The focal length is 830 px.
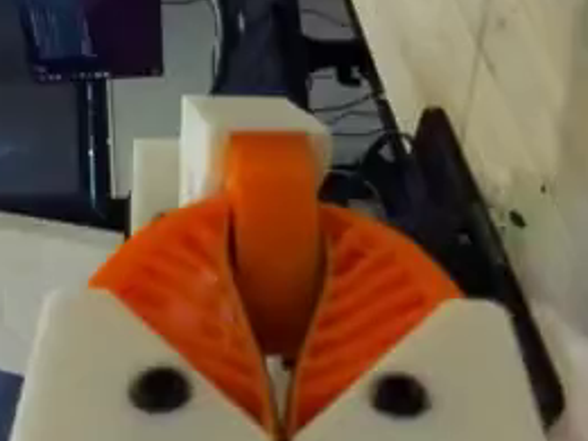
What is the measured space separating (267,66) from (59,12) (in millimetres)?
1384

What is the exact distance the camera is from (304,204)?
0.173 m

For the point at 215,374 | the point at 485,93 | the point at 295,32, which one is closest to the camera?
the point at 215,374

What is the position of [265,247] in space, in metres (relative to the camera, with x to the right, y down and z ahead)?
(-0.006, 0.005, 0.171)

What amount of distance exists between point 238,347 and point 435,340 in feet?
0.119

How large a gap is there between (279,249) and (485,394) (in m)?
0.051

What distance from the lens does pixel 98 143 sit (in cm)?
280.4

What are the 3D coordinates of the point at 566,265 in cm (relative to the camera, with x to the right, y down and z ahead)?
(12.3, 2.0, 38.3)

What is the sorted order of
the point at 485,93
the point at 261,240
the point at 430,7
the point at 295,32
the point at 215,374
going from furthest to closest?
1. the point at 295,32
2. the point at 430,7
3. the point at 485,93
4. the point at 261,240
5. the point at 215,374

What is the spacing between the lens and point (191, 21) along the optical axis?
2413mm

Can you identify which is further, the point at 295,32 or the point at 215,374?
the point at 295,32

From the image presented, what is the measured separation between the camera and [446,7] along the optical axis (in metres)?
0.491

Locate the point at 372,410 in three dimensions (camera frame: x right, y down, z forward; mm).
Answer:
(13, 31, 140)

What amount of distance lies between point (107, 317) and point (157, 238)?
2.4 centimetres

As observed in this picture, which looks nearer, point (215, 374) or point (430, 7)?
point (215, 374)

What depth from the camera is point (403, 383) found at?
14.5cm

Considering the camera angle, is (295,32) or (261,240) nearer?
(261,240)

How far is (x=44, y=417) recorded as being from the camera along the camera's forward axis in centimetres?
13.0

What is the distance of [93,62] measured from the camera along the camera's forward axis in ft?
7.270

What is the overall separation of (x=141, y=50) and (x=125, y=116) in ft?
1.908

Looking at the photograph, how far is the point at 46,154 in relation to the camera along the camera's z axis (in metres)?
2.813

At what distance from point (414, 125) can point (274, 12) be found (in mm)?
304

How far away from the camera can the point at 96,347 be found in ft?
0.475
